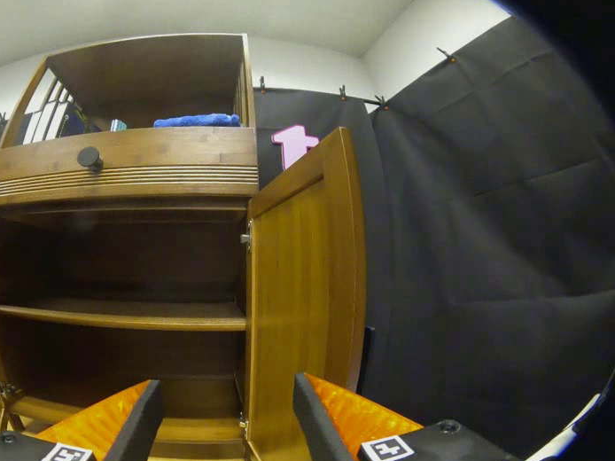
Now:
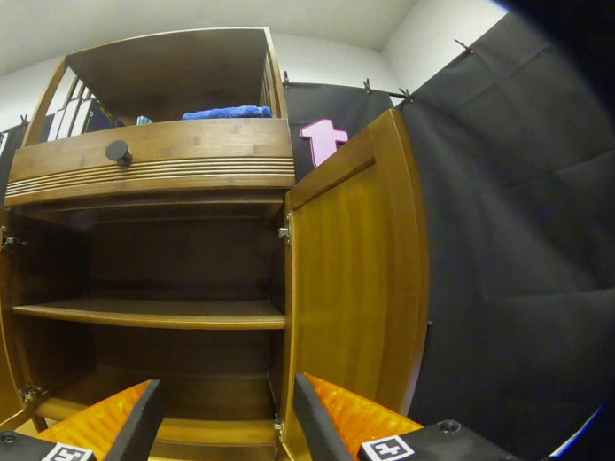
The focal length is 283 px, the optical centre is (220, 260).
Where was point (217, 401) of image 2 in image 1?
[185, 400]
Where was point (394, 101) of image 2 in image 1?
[369, 108]
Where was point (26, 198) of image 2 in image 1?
[0, 200]
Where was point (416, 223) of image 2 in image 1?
[354, 237]
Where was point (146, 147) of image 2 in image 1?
[117, 153]
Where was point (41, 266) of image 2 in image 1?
[14, 267]
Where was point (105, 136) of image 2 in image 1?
[78, 142]
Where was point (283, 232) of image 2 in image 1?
[244, 239]
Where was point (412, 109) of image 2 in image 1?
[386, 116]
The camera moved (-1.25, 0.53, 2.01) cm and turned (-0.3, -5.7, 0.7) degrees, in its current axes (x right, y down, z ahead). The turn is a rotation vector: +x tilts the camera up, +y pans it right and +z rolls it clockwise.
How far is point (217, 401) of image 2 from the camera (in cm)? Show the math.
Same point in image 1: (185, 400)
Lens distortion: too large to triangulate
Depth by eye ~ 59.5 cm
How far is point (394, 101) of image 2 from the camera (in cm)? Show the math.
Same point in image 1: (369, 108)
Lens distortion: too large to triangulate
Depth by eye ~ 96.0 cm
